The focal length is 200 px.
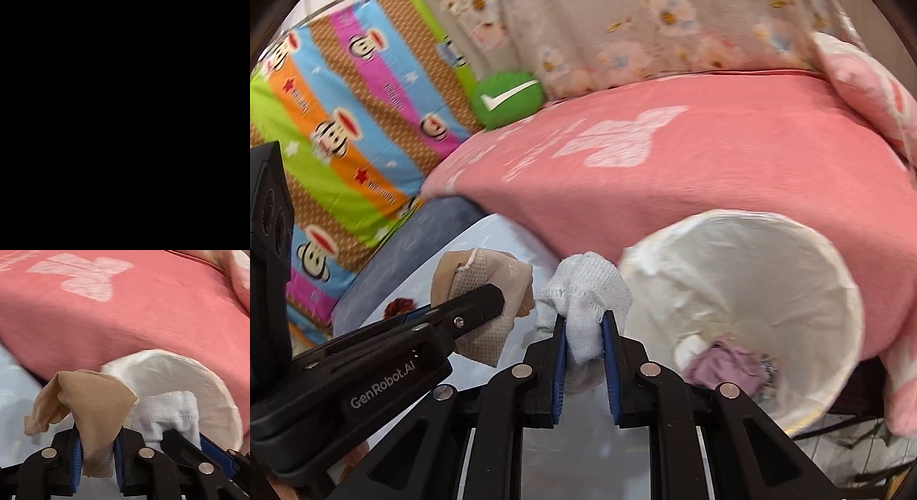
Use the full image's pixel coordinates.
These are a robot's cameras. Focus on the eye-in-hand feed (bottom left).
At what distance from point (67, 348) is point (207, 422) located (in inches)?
13.02

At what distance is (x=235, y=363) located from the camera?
36.7 cm

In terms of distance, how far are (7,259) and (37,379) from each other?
353 mm

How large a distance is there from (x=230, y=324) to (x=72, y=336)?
41.0 cm

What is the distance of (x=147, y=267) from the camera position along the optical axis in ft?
1.783

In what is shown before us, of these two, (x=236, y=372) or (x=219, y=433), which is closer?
(x=219, y=433)

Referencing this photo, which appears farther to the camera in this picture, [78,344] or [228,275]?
[228,275]

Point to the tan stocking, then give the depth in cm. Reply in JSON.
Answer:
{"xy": [95, 409], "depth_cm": 9.2}

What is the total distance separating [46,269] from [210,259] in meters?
0.765

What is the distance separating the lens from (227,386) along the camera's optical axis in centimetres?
37.3

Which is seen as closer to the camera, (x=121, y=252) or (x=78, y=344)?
(x=78, y=344)

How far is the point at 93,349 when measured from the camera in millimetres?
382

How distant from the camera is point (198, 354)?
0.355 metres

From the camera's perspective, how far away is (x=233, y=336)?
1.422 feet

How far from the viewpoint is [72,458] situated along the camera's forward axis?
0.076m

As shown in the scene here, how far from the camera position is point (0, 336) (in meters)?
0.416

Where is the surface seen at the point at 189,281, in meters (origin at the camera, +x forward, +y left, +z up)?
(0.563, -0.221, 0.299)

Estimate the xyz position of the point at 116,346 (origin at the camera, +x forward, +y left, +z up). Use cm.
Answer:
(37.0, 1.7, 5.5)
